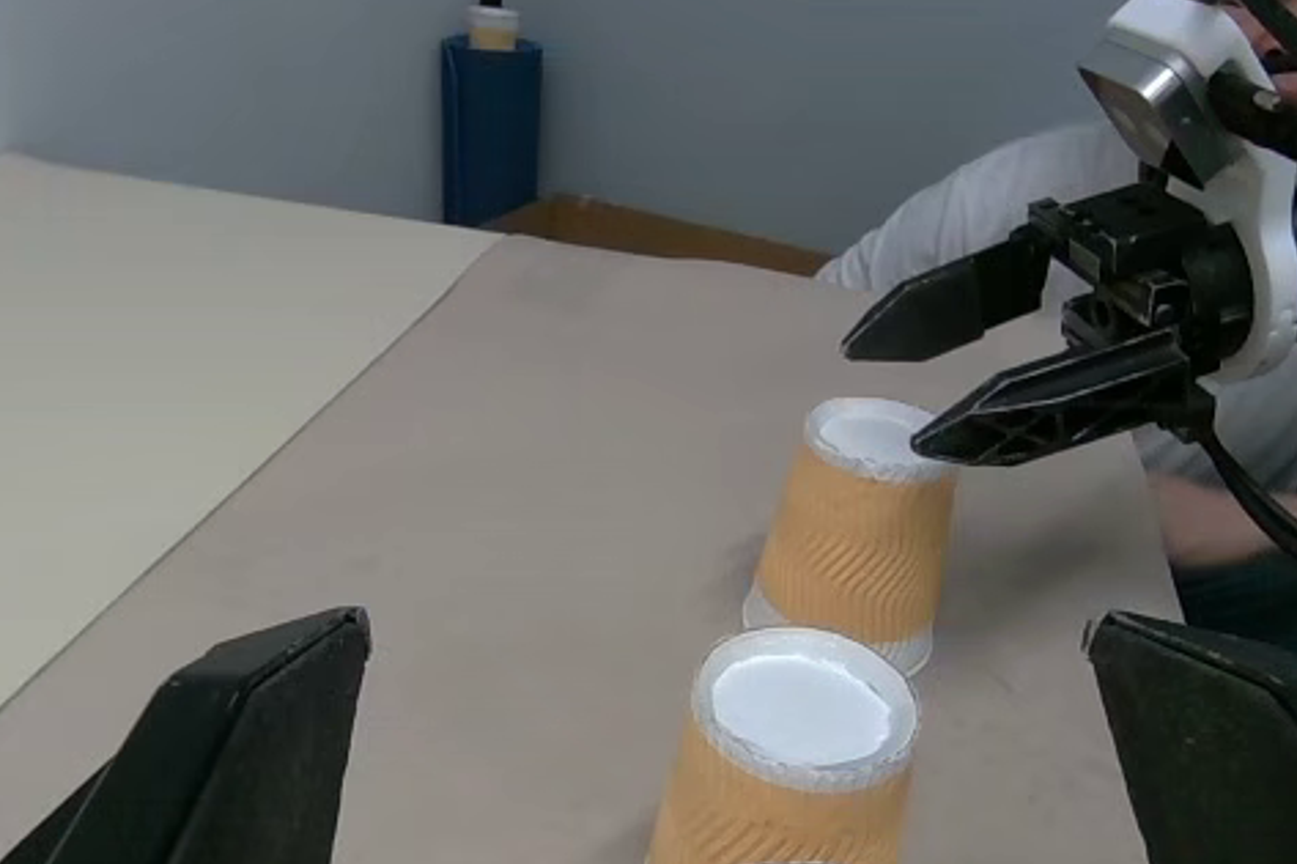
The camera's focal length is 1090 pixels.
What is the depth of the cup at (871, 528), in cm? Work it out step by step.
Physical span ≈ 5.7 cm
Edge pixels: (783, 503), (944, 550)
Span in pixels = √((944 - 783)² + (550 - 503)²) = 168 px
Depth = focal length × physical span / span in pixels = 1090 × 5.7 / 168 = 37.0 cm
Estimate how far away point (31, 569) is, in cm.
39.4
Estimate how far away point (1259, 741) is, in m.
0.077
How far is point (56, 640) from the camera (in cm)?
36.3
